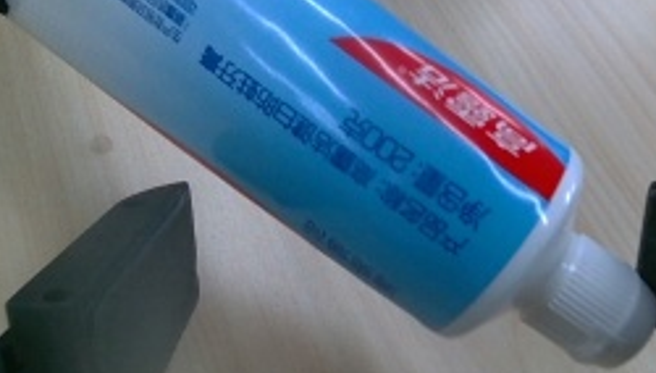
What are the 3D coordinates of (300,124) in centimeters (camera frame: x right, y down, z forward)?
(-0.4, -0.9, 8.6)

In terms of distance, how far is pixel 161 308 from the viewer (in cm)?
8.5

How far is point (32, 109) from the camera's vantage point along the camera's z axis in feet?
0.569

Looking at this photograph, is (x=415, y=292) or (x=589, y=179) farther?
(x=589, y=179)

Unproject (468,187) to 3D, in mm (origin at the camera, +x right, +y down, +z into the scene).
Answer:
(21, 0, 83)

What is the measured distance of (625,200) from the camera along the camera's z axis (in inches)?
7.99

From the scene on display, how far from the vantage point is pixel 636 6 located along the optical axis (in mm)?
268

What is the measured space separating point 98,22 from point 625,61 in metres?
0.230

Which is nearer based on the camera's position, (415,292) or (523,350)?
(415,292)

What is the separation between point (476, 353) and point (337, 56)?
0.362ft

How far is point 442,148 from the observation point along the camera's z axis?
0.274 feet

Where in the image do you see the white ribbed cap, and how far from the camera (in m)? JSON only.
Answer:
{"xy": [596, 295], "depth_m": 0.091}

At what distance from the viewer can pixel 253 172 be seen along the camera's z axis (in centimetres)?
9.2

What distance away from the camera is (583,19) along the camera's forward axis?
25.3 cm

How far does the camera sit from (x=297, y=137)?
0.087m

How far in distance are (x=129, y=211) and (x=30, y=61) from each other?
0.391 feet

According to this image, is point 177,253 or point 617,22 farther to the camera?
point 617,22

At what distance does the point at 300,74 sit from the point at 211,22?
0.016 m
